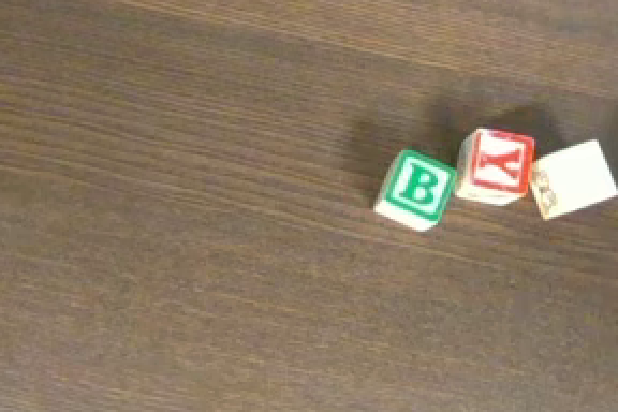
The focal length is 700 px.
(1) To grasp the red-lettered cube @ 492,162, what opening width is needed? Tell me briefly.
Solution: Edge to edge, the red-lettered cube @ 492,162 spans 3.6 centimeters.
